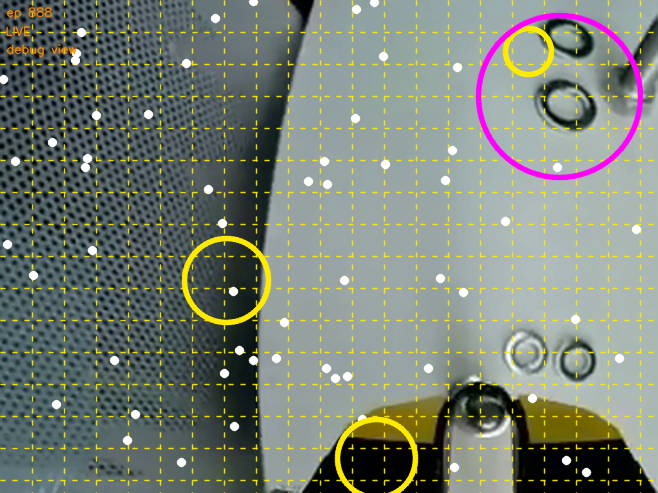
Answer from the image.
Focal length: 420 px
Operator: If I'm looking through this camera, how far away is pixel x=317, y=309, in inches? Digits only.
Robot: 7.5
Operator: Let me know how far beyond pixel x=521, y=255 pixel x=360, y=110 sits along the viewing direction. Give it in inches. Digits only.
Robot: 1.6
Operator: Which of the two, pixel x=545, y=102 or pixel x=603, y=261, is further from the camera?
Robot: pixel x=545, y=102
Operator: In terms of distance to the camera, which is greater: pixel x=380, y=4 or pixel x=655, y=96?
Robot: pixel x=380, y=4
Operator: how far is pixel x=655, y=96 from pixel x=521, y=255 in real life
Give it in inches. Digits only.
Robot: 4.9
